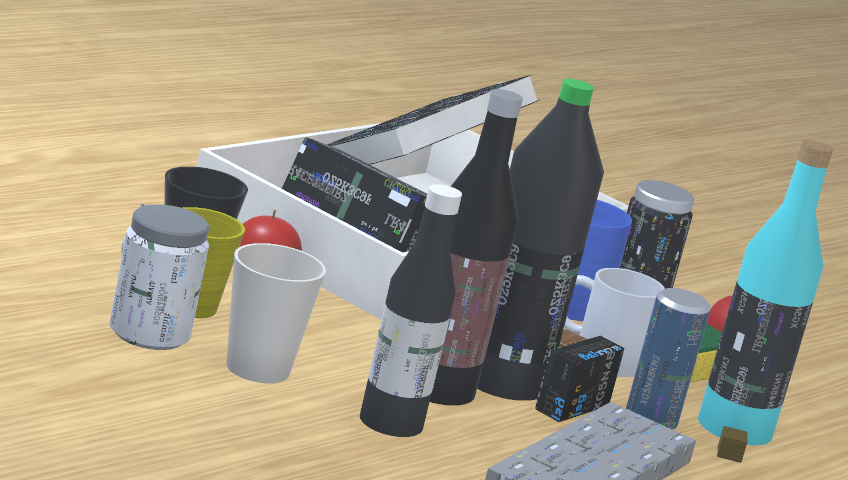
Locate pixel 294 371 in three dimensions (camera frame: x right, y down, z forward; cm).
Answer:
(-12.3, 12.5, 220.2)

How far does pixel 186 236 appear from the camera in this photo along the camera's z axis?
84.25 inches

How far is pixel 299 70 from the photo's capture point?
311.2cm

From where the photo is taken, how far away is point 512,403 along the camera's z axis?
224.3 centimetres

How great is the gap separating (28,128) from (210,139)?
22.4 centimetres

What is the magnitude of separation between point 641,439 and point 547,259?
7.52 inches

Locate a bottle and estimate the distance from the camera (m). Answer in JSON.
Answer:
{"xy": [414, 324], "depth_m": 2.078}

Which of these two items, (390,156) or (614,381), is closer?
(614,381)

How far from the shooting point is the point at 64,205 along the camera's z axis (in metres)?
2.471

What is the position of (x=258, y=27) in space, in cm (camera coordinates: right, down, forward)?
(-23.2, -29.8, 326.1)

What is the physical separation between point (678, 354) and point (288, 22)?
1255mm

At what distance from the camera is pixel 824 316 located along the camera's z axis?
2661 millimetres

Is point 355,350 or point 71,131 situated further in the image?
point 71,131

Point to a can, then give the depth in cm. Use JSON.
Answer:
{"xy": [668, 356], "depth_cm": 222.0}

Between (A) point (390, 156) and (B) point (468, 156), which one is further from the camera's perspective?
(B) point (468, 156)

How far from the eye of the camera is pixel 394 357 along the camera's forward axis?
2.092 metres

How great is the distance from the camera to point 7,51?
9.569 feet

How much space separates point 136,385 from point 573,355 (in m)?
0.420

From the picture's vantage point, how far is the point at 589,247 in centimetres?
245.1
